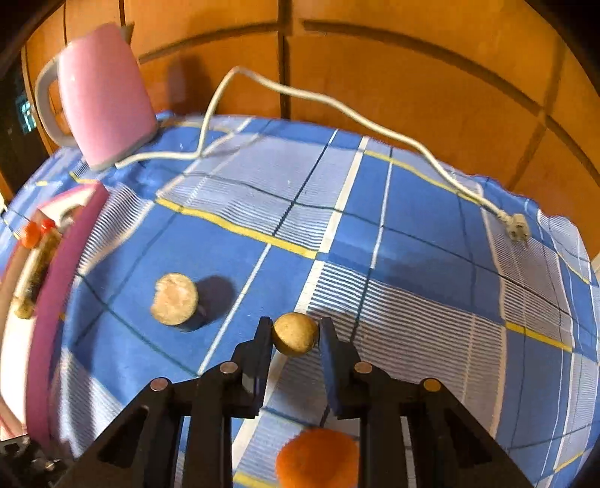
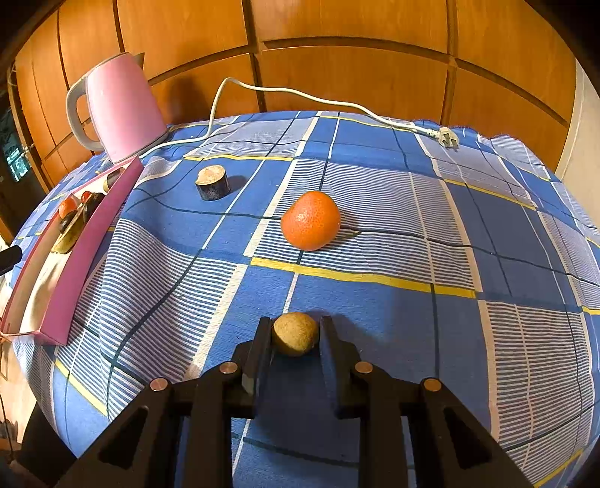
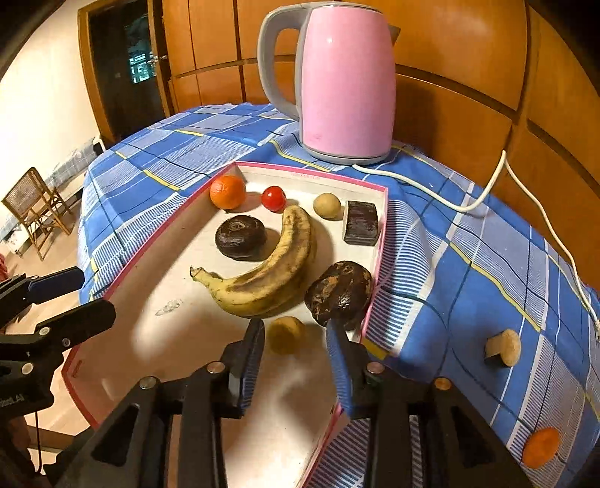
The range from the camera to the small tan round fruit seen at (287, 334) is 14.0 cm.
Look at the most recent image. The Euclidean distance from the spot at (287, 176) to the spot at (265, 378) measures 20.6 cm.
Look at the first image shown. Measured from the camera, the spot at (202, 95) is 31.5 cm away.
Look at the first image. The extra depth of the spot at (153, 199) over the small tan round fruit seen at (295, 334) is 8.9 cm.
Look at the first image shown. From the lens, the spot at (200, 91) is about 30.8 cm away.
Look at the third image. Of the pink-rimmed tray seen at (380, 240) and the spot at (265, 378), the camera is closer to the spot at (265, 378).
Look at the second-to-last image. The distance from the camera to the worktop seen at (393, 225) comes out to 17.4 cm.
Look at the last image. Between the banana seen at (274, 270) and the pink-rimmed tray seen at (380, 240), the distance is 8.8 cm.
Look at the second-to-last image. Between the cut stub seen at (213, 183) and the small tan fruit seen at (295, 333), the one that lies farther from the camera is the cut stub.
